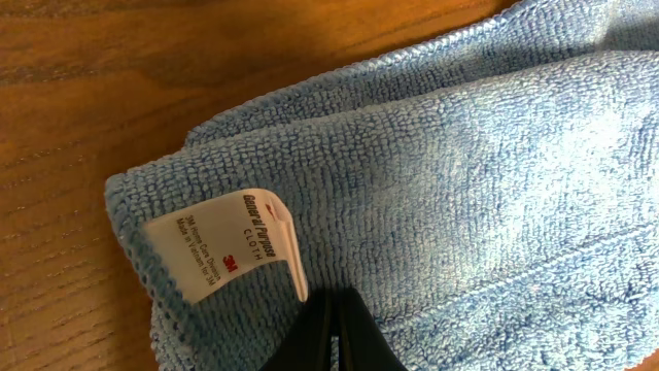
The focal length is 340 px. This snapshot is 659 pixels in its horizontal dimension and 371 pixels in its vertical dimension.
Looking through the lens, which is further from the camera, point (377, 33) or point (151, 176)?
point (377, 33)

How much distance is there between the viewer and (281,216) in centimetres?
8.0

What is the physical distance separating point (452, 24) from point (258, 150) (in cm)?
7.5

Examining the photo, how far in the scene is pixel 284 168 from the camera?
8.1 cm

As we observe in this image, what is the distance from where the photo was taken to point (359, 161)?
0.084m

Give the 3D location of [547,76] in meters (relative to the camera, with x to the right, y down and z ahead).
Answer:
(0.058, -0.029, 0.089)

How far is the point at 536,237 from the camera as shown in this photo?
0.100 metres

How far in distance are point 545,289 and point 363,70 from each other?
87 millimetres

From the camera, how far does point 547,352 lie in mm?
103

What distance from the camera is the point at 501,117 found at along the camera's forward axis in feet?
0.293

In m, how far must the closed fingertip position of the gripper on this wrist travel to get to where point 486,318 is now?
0.047

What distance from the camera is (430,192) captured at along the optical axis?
90 millimetres

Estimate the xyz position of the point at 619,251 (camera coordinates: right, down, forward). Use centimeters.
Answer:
(9.3, 2.1, 10.7)

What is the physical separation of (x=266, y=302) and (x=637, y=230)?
120mm

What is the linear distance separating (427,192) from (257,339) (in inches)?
2.34

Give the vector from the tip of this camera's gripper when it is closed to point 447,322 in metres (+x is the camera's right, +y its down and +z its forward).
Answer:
(0.034, 0.005, 0.001)

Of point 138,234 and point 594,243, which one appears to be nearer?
point 138,234

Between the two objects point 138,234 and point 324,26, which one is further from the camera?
point 324,26

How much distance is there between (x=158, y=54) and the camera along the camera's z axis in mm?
87

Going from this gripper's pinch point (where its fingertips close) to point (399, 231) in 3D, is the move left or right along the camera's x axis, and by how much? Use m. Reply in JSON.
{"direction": "right", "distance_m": 0.019}

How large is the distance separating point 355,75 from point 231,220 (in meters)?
0.052

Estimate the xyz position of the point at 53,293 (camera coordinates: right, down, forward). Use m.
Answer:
(-0.070, 0.027, 0.083)

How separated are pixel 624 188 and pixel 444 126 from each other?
0.215ft

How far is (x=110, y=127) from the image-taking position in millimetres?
85
